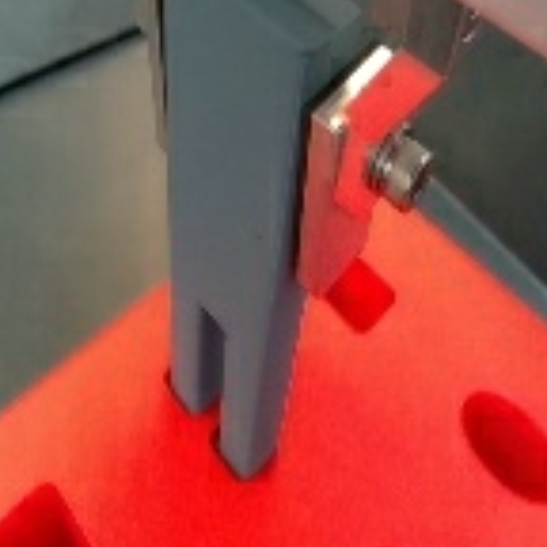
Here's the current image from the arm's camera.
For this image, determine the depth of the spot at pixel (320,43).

10.7 centimetres

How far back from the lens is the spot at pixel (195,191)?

14.6 centimetres

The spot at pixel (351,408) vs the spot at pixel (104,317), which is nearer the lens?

the spot at pixel (351,408)

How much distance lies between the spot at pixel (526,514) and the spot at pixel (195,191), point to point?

13.6 centimetres

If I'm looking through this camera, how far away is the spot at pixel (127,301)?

28.6 centimetres

